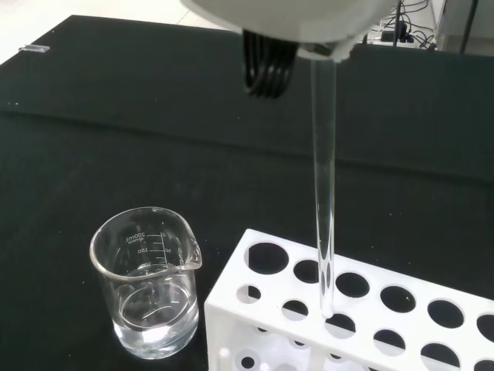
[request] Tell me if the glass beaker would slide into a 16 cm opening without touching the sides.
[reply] Yes.
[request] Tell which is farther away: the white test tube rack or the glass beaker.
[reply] glass beaker
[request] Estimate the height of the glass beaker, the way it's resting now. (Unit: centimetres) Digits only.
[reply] 10.2
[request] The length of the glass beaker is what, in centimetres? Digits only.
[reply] 11.5
